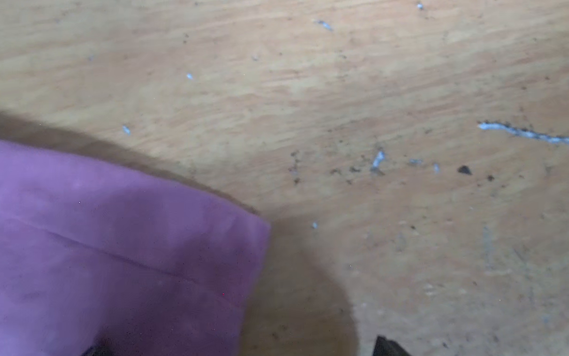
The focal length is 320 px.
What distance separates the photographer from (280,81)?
125 mm

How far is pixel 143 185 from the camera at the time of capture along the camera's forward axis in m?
0.102

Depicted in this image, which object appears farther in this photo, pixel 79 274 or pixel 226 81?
pixel 226 81

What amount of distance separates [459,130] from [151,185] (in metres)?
0.122

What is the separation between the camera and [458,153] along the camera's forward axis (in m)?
0.138

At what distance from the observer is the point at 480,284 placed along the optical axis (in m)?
0.130

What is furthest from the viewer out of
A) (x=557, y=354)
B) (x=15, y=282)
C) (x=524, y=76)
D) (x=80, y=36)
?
(x=524, y=76)

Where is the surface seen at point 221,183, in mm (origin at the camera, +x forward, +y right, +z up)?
(111, -23, -2)

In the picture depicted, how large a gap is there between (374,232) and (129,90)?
4.02 inches

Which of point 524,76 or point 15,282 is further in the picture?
point 524,76

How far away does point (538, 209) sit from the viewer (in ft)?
0.467

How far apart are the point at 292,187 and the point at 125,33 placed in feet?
0.274

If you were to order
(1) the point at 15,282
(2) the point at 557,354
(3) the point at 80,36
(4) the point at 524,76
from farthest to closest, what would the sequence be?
(4) the point at 524,76 > (2) the point at 557,354 > (3) the point at 80,36 > (1) the point at 15,282

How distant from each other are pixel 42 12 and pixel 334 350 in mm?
155

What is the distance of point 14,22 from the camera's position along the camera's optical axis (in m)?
0.102

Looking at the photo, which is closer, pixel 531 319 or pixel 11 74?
pixel 11 74

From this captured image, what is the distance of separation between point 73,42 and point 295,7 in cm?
8.8

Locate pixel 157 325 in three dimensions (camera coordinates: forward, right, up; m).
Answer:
(0.095, -0.041, -0.044)

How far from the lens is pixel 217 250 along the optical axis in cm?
10.5

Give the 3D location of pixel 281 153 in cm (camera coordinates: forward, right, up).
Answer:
(11.9, -0.2, 0.8)

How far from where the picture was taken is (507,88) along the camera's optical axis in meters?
0.151

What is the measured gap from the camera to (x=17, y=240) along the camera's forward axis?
8.8 cm

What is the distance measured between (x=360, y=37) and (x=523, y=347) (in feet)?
0.407
